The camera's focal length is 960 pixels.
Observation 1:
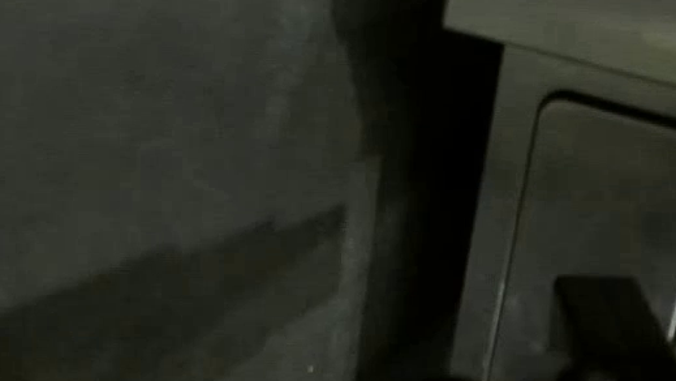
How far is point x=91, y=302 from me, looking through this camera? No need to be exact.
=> 13 cm.
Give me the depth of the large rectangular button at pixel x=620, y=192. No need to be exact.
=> 16 cm.
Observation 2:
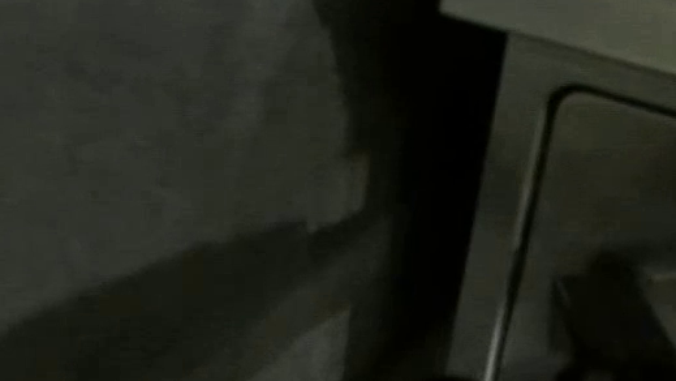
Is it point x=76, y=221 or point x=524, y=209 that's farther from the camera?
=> Point x=524, y=209.
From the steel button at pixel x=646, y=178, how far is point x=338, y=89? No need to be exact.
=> 5 cm.
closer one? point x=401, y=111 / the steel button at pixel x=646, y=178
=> The steel button at pixel x=646, y=178.
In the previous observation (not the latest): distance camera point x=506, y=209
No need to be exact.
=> 17 cm.
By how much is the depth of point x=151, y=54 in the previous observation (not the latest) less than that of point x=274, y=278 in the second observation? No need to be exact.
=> 2 cm.
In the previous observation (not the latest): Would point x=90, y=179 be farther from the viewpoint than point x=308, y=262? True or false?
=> False.
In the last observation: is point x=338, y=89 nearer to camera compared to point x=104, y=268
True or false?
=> False.
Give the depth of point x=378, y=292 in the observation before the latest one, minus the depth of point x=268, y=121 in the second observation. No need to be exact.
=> 6 cm.
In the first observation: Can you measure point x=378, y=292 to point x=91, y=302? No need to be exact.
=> 7 cm.
